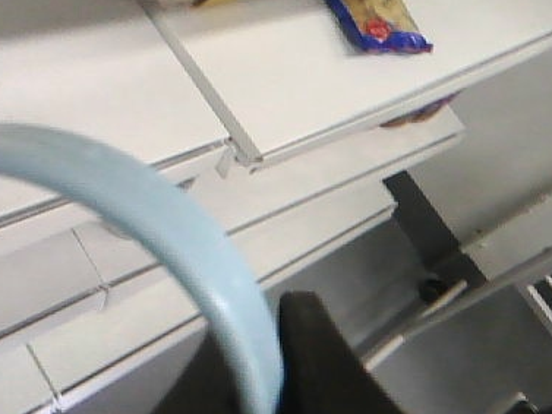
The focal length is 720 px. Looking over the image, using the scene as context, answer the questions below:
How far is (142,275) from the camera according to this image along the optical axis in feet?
2.932

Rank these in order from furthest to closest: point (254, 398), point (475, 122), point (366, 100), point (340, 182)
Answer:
point (475, 122), point (340, 182), point (366, 100), point (254, 398)

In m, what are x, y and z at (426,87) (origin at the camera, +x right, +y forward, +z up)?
(0.182, 0.867, 0.145)

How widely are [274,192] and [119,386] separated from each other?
40.2 cm

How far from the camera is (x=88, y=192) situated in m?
0.088

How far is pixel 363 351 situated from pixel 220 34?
41.18 inches

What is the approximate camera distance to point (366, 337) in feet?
5.375

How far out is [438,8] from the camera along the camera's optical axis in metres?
1.003

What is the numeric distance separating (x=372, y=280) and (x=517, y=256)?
33.4cm

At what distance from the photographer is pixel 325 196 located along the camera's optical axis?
1180mm

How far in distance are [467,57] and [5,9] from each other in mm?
618

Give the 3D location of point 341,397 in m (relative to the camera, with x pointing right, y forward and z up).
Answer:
(0.008, 0.086, -0.022)

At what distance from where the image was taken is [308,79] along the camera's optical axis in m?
0.748

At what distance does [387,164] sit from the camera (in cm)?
126.8

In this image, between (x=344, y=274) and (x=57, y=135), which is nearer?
(x=57, y=135)

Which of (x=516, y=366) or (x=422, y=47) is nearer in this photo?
(x=422, y=47)

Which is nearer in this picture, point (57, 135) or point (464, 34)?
point (57, 135)

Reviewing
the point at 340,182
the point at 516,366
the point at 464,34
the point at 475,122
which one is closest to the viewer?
the point at 464,34

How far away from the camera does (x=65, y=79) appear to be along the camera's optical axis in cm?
57.5

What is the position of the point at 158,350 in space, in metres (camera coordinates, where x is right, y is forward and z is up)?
(-0.187, 1.168, -0.228)

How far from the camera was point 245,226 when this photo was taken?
1.017m

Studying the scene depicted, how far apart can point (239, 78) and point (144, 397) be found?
0.699m

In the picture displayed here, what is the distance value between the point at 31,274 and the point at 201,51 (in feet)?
1.062
